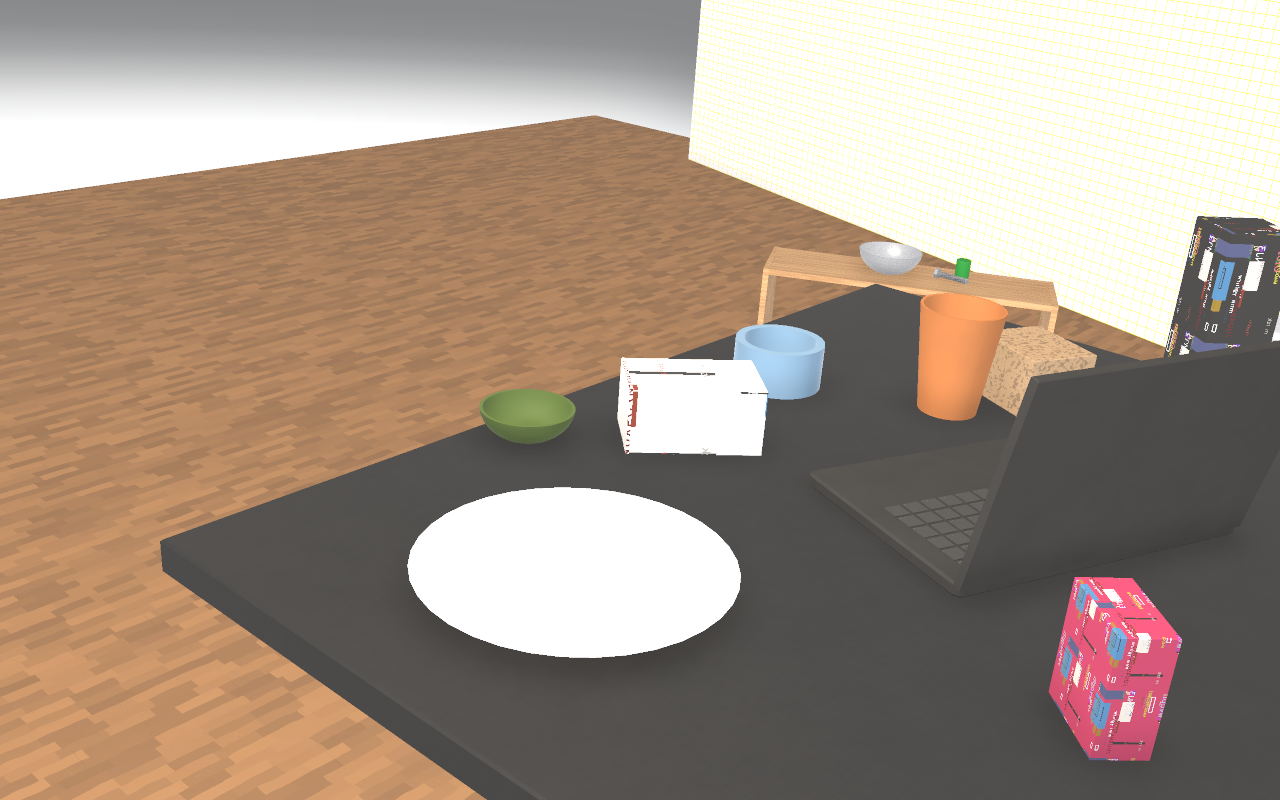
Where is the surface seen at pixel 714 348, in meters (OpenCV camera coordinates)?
(0.083, -0.058, 1.452)

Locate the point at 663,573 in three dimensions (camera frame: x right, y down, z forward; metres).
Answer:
(0.018, 0.131, 0.982)

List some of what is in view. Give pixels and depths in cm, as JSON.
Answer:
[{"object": "bowl", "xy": [527, 414], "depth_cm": 123.0}, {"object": "box", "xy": [1113, 668], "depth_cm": 78.6}]

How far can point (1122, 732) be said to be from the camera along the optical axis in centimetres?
80.6

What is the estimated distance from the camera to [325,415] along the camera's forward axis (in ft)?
11.038

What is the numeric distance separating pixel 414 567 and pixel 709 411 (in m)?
0.344

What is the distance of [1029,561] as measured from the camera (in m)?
0.997

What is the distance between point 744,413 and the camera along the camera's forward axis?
117.8 centimetres

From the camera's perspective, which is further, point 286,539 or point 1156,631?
point 286,539

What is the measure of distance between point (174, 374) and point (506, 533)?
109.94 inches

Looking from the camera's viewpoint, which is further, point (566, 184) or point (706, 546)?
point (566, 184)

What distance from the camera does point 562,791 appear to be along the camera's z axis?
75.4 cm

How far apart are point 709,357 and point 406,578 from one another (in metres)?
0.558

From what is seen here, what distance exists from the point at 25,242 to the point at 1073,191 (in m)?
3.670

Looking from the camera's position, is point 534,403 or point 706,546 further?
point 534,403

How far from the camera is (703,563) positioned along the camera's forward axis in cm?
98.3

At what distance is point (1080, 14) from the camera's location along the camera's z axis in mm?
4402

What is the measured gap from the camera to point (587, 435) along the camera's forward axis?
3.981ft
